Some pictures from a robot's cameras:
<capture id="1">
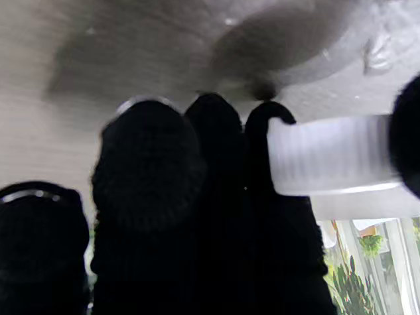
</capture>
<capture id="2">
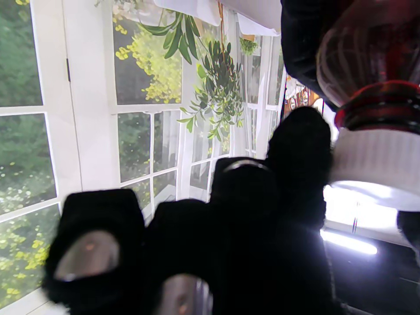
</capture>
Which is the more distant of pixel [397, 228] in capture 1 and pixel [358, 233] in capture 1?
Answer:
pixel [397, 228] in capture 1
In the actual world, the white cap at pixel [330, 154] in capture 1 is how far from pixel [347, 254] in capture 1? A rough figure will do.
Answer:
0.87 meters
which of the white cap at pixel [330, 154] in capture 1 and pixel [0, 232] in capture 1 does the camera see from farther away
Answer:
the white cap at pixel [330, 154] in capture 1
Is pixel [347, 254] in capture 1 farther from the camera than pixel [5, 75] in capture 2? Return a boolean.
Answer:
true
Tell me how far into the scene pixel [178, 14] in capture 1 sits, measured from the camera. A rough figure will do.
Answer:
0.07 meters
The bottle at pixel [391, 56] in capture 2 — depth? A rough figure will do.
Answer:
0.10 meters
